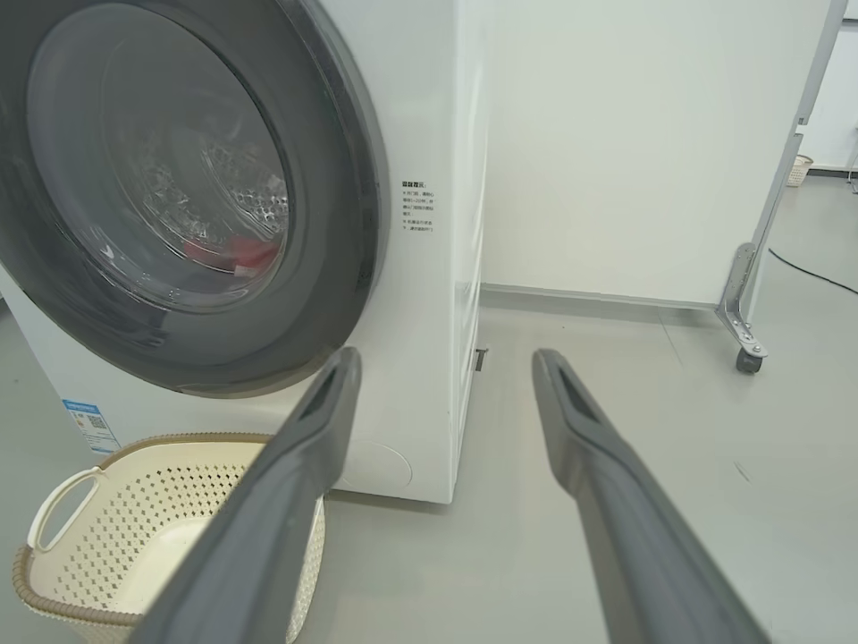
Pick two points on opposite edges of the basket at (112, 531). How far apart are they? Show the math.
Physical size ≈ 21.4 cm
Edges: (52, 616), (182, 435)
Size in the image = sqrt((182 - 52)^2 + (616 - 435)^2) = 223 px
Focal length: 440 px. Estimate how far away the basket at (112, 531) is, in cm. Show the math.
Depth = focal length * physical size / size in the image = 440 * 21.4 / 223 = 42.2 cm
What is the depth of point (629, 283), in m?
1.001
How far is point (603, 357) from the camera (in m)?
0.935
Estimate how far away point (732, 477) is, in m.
0.663
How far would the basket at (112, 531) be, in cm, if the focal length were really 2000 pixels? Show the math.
Depth = focal length * physical size / size in the image = 2000 * 21.4 / 223 = 191.9 cm
